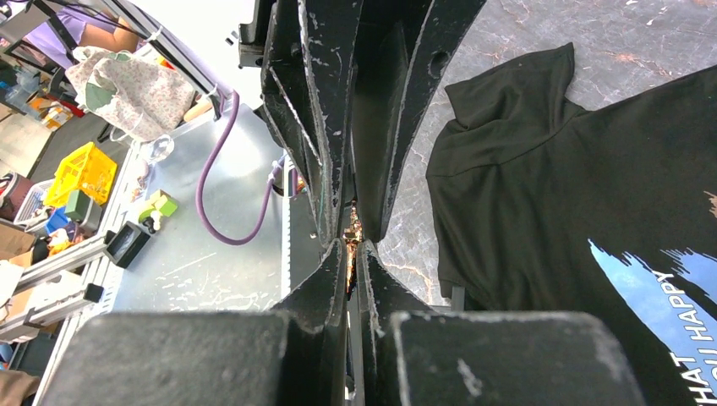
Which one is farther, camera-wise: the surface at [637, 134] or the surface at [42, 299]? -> the surface at [42, 299]
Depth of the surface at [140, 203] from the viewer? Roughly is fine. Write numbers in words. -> seven hundred fifteen millimetres
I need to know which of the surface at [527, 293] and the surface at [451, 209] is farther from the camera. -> the surface at [451, 209]
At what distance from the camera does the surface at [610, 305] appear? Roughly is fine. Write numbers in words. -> two hundred ninety-eight millimetres
